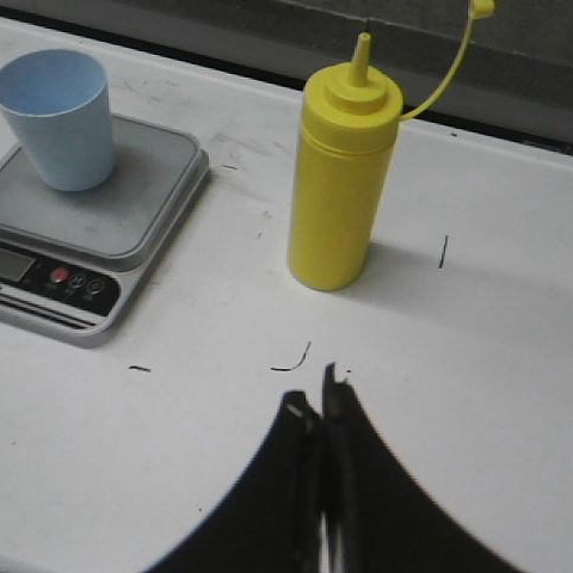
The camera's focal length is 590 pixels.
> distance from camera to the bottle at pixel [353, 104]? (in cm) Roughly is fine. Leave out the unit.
33
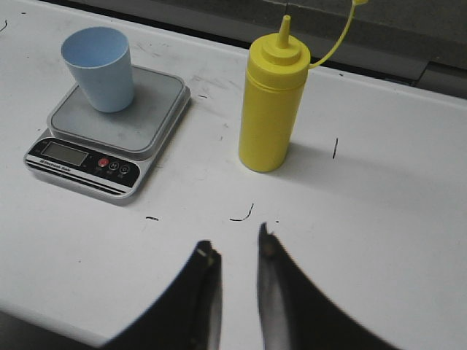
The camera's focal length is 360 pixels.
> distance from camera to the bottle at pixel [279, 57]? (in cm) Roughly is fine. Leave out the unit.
33
